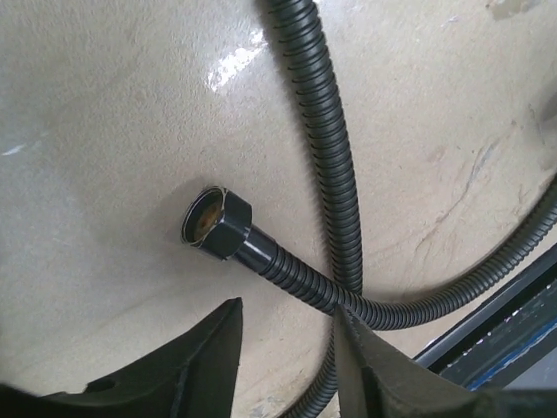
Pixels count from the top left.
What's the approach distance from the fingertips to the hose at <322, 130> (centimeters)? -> Roughly 3.4 centimeters
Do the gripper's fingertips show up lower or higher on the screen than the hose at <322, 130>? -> Lower
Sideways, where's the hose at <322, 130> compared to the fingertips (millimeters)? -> Right 13 millimeters
